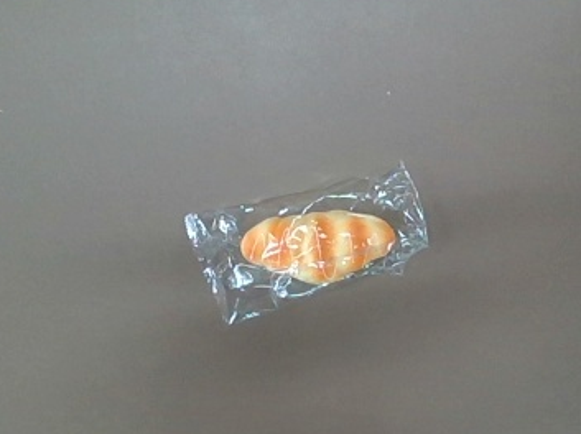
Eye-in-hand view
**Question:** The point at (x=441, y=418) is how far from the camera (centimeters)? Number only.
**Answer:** 58.8

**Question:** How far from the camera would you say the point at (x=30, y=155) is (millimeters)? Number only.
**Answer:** 559

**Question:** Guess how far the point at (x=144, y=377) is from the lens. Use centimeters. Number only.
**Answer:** 58.7

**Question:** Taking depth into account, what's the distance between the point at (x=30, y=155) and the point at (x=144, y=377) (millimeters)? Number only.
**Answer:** 219

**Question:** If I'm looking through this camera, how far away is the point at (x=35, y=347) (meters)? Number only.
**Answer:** 0.586

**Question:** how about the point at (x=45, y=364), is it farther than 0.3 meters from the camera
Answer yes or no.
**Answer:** yes

